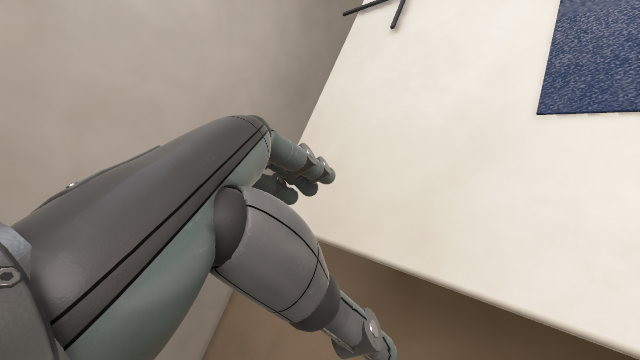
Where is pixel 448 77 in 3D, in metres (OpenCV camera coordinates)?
(0.330, -0.263, 0.698)

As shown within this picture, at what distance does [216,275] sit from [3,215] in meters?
1.564

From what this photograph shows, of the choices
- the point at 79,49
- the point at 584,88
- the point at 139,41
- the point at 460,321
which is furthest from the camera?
the point at 139,41

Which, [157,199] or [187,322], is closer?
[157,199]

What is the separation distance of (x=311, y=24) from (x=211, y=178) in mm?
2362

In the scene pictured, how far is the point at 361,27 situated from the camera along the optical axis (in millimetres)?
1037

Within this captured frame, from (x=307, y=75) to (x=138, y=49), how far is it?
1153 mm

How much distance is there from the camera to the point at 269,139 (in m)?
0.134

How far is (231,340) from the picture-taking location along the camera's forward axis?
169.5cm

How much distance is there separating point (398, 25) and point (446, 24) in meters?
0.177

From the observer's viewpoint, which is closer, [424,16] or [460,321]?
[424,16]

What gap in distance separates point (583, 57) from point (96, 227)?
2.523ft

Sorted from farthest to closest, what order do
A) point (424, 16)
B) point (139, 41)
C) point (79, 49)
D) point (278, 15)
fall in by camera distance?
point (278, 15) > point (139, 41) > point (79, 49) > point (424, 16)

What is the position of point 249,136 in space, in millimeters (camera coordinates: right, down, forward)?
(-30, -19, 117)

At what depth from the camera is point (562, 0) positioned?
60.3cm

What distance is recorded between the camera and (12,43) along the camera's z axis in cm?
103.5

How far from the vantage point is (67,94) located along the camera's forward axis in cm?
116.2

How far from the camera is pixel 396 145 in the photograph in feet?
2.292

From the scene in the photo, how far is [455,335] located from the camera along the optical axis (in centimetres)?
105.8

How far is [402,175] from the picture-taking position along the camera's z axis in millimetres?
650

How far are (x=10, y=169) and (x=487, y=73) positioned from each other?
1.682 metres

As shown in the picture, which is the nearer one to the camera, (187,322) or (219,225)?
(219,225)

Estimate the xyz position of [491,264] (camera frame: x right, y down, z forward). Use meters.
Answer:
(0.297, 0.146, 0.471)
